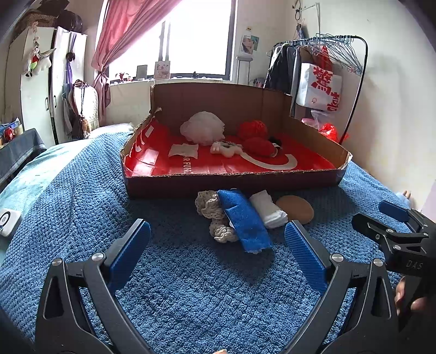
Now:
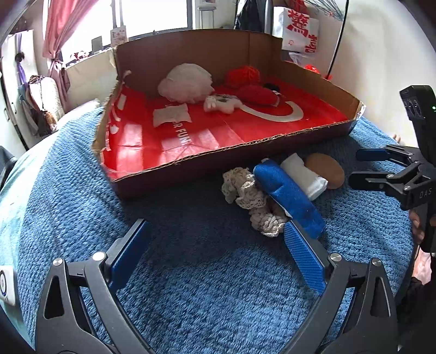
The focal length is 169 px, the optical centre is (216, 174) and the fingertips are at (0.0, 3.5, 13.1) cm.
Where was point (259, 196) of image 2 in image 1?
[219, 211]
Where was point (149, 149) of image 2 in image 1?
[159, 169]
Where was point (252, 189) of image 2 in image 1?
[214, 205]
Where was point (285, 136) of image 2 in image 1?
[255, 174]
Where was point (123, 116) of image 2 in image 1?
[147, 142]
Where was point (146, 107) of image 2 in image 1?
[166, 140]
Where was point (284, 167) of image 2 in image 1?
[251, 199]
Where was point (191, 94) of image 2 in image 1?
[203, 137]
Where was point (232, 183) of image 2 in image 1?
[203, 199]
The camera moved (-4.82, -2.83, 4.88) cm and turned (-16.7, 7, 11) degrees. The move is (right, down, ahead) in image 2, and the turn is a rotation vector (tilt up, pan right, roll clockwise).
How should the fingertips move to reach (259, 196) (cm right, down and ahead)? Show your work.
Match in image 1: (219, 211)
Lens distortion: small
Corrected for the turn = (219, 211) rotated by (16.7, -7, -11) degrees = (201, 162)
Parallax in x = 201 - 259 = -58 px
Pixels from centre = 201 - 216 = -15 px
Depth = (focal length * move right - pixels from centre * move ahead) / parallax = (169 * (-4.82) - (-15) * 4.88) / (-58) = (-814.58 - (-73.2)) / (-58) = -741.38 / (-58) = 12.8 cm
Right of the camera = (x - centre x) * depth / focal length = (259 - 216) * 12.8 / 169 = 3.3 cm
Down from the camera = (y - centre y) * depth / focal length = (196 - 174) * 12.8 / 169 = 1.7 cm
Offset = (right, down, depth) - fingertips = (3.3, 1.7, 12.8) - (0.0, 3.5, 13.1) = (3.3, -1.8, -0.3) cm
Between the fingers? maybe
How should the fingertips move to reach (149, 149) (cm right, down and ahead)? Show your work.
Match in image 1: (159, 169)
Lens distortion: small
Corrected for the turn = (159, 169) rotated by (16.7, -7, -11) degrees = (127, 131)
Parallax in x = 127 - 149 = -22 px
Pixels from centre = 127 - 216 = -89 px
Depth = (focal length * move right - pixels from centre * move ahead) / parallax = (169 * (-4.82) - (-89) * 4.88) / (-22) = (-814.58 - (-434.32)) / (-22) = -380.26 / (-22) = 17.3 cm
Right of the camera: about -7.3 cm
Down from the camera: about -2.7 cm
Offset = (right, down, depth) - fingertips = (-7.3, -2.7, 17.3) - (0.0, 3.5, 13.1) = (-7.3, -6.2, 4.2) cm
Between the fingers? no
